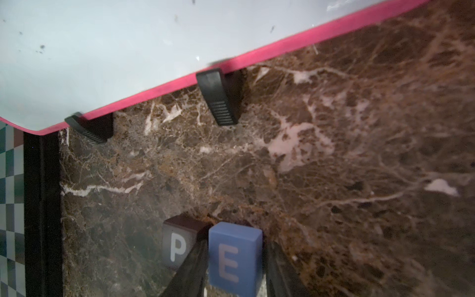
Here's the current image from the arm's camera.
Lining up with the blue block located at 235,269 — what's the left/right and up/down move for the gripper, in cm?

left: 0.0, down: 0.6

